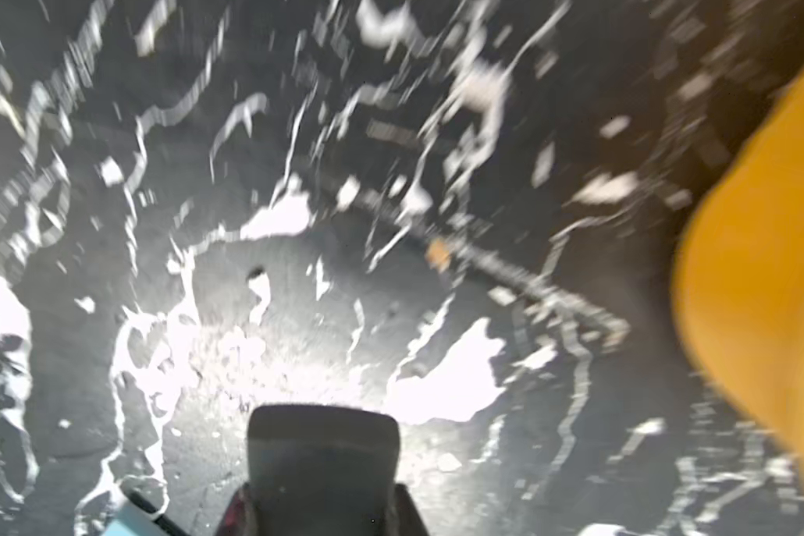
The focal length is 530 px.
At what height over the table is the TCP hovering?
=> 7.7 centimeters.
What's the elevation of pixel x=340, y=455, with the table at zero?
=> 9.0 centimeters.
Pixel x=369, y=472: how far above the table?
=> 8.9 centimeters.
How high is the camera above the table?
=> 16.4 centimeters.
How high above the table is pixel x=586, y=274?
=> 0.0 centimeters.
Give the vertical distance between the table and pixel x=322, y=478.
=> 9.0 centimeters.
